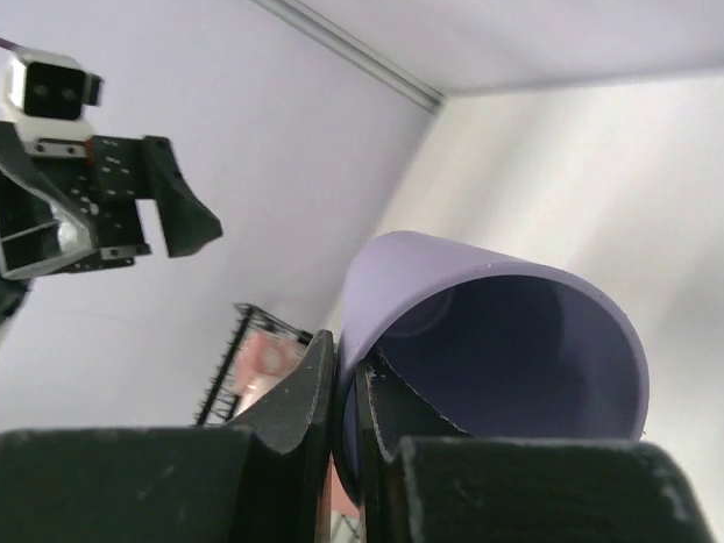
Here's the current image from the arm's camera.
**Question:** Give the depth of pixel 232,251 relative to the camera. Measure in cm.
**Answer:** 78.4

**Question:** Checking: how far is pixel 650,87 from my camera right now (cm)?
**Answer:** 35.6

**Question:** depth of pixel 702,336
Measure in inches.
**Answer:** 9.8

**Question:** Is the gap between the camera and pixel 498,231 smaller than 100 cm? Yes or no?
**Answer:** yes

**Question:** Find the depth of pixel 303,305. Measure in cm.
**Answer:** 84.5

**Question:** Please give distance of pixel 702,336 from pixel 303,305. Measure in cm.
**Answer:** 66.6

